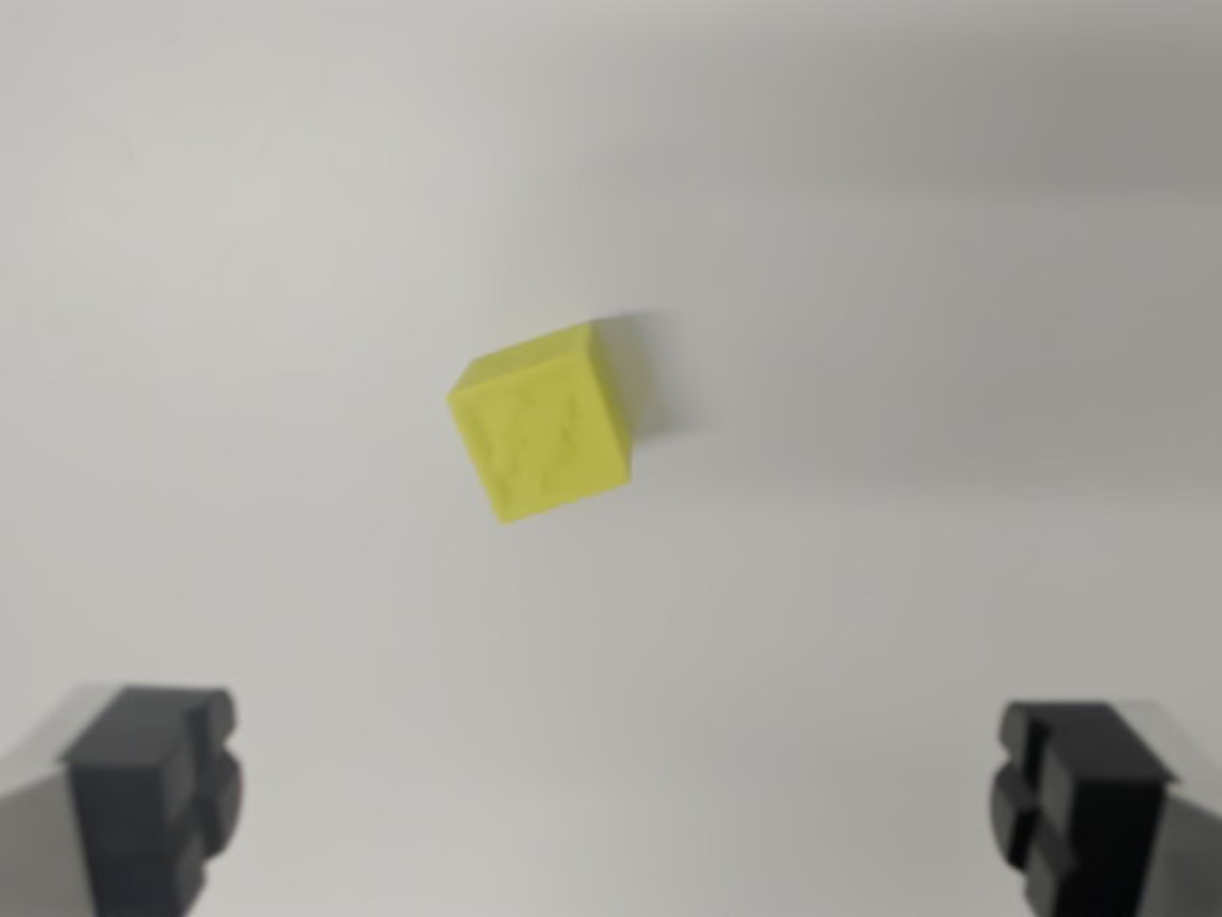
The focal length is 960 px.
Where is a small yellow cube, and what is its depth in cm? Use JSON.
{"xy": [537, 411], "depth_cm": 35.0}
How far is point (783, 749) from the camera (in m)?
0.46
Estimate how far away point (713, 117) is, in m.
0.37
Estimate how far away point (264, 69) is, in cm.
37.2
